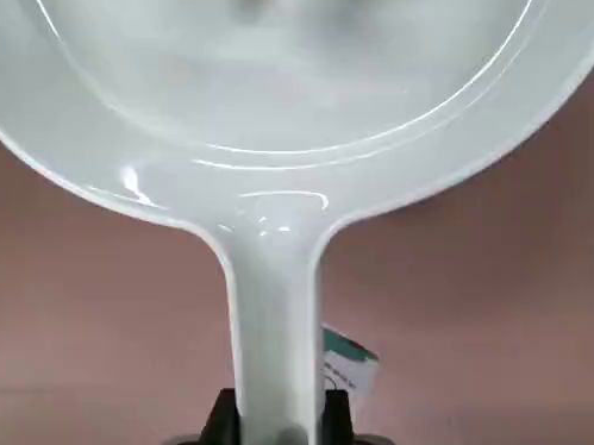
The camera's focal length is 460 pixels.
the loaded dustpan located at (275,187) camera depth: 17.4 cm
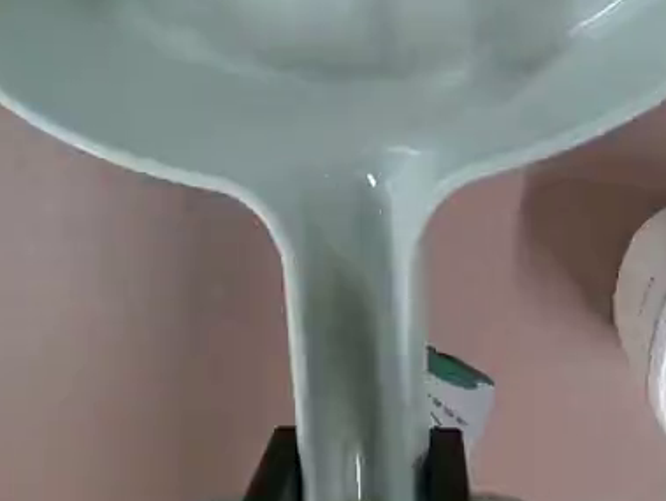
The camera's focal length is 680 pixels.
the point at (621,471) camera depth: 48.9 cm
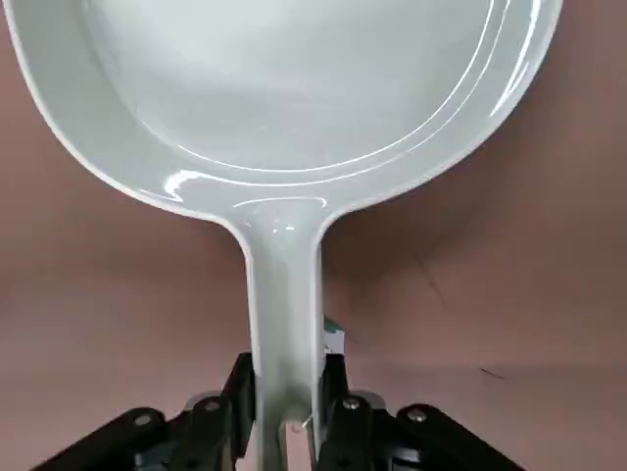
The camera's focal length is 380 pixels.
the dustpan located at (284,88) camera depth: 19.8 cm
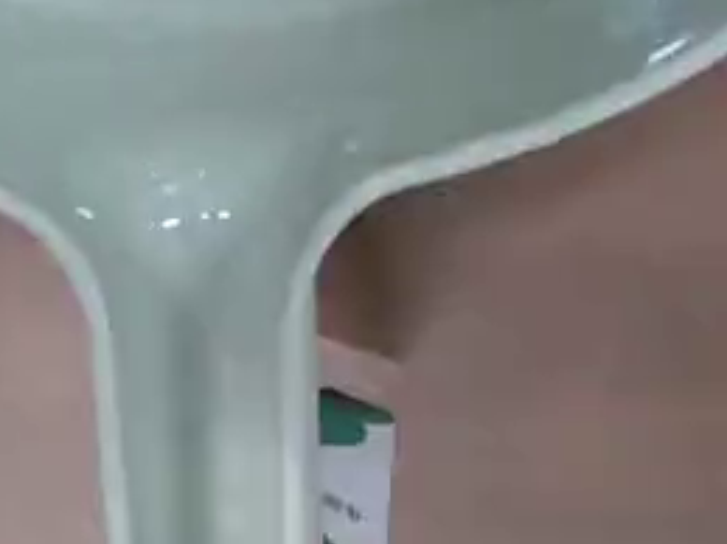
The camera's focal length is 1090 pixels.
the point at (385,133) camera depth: 15.7 cm
